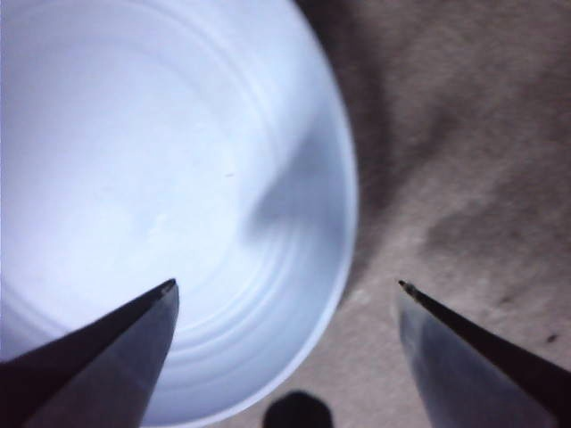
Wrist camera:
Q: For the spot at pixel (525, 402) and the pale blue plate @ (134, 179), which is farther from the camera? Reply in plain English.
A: Of the two, the spot at pixel (525, 402) and the pale blue plate @ (134, 179), the farther is the pale blue plate @ (134, 179).
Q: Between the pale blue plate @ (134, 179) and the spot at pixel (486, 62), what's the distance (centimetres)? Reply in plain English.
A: The real-world distance between the pale blue plate @ (134, 179) and the spot at pixel (486, 62) is approximately 13.2 centimetres.
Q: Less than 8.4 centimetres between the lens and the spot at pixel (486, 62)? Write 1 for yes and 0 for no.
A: 0
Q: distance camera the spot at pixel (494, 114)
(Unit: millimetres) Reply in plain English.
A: The distance from the camera to the spot at pixel (494, 114) is 135 millimetres.
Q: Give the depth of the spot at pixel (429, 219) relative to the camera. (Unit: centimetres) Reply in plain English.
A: The z-distance from the camera to the spot at pixel (429, 219) is 14.9 centimetres.
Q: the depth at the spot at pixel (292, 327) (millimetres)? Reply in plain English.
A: The spot at pixel (292, 327) sits 153 millimetres from the camera.
